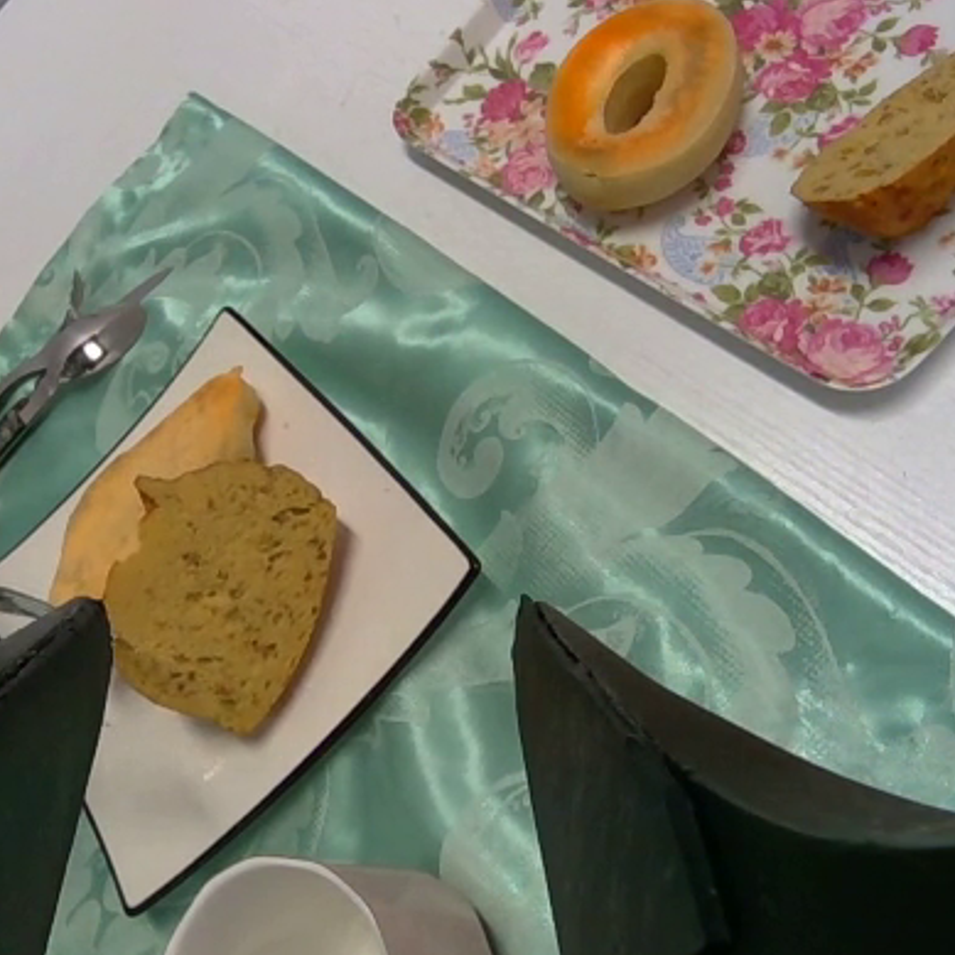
From the image, the width of the bagel @ <649, 89> is estimated at 8.3 centimeters.
The distance between the lens and the square white plate @ <173, 781> is 43.1 centimeters.
The distance between the lens and the bagel @ <649, 89> is 42.9 centimeters.
